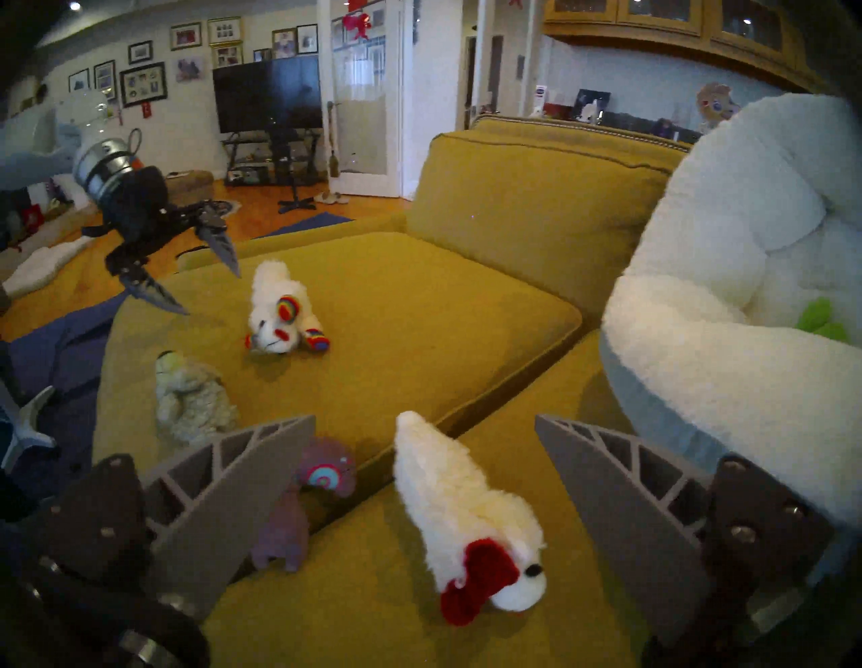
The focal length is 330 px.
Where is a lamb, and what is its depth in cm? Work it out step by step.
Position in the image: (458, 495)
Opposite edges: (440, 431), (507, 611)
Size in the image = sqrt((507 - 440)^2 + (611 - 431)^2) = 192 px
Physical size ≈ 13.0 cm
Distance from the camera = focal length * physical size / size in the image = 330 * 13.0 / 192 = 22.3 cm
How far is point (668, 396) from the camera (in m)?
0.189
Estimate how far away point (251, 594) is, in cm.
21.2
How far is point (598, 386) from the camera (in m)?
0.366
